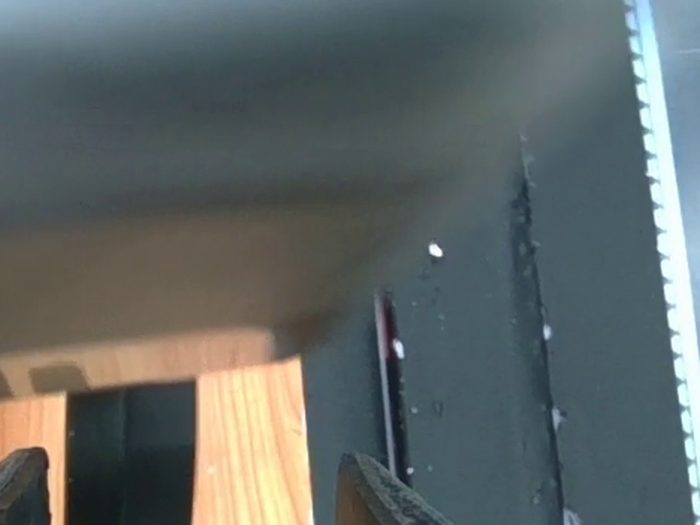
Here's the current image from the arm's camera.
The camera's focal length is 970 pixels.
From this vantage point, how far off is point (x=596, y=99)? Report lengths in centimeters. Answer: Roughly 43.8 cm from the viewpoint.
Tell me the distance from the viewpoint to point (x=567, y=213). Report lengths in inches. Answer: It's roughly 16.7 in from the lens.
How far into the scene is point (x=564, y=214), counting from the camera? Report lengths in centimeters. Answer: Somewhere near 42.2 cm.
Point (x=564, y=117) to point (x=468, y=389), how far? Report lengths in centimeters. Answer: It comes to 12.3 cm.
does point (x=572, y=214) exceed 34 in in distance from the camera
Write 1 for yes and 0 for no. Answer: 0
